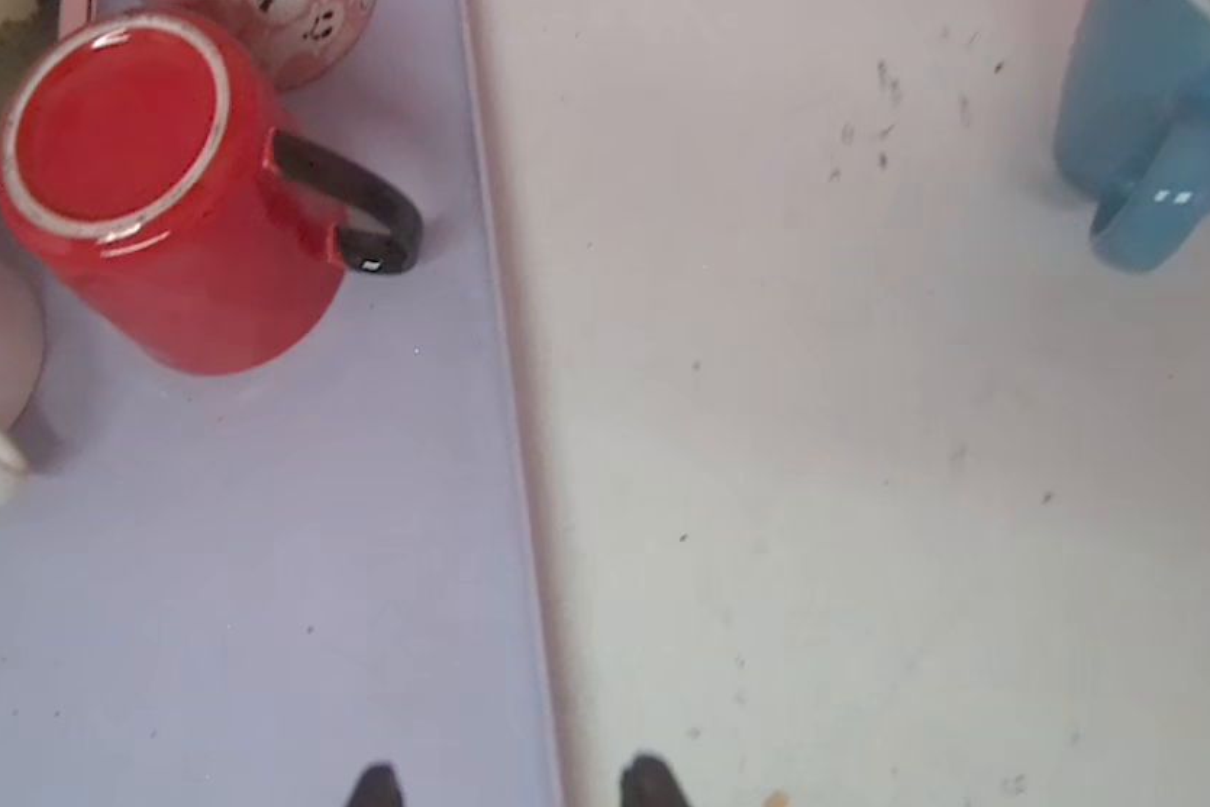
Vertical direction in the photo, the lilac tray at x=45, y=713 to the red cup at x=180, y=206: up.
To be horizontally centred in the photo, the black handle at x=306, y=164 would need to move right.
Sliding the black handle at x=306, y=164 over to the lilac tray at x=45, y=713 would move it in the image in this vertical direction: down.
